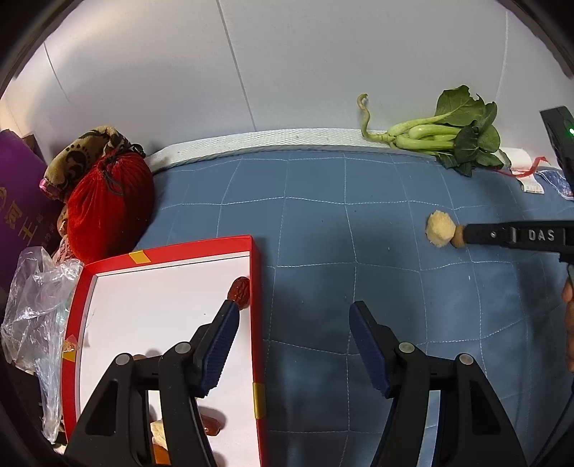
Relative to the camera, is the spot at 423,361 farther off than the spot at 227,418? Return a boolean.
False
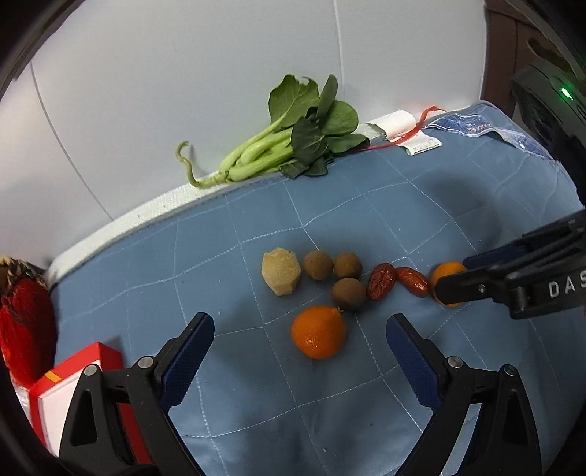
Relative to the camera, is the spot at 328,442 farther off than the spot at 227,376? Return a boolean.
False
